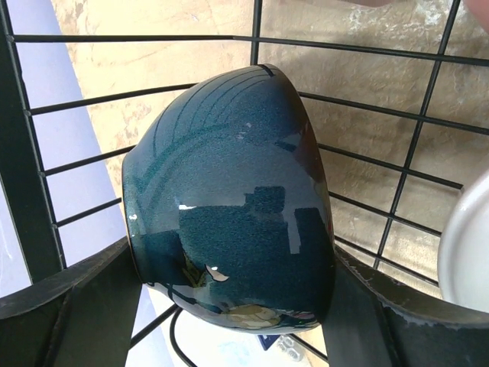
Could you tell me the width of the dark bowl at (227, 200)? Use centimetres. About 6.7 centimetres
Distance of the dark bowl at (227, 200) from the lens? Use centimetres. About 9.9 centimetres
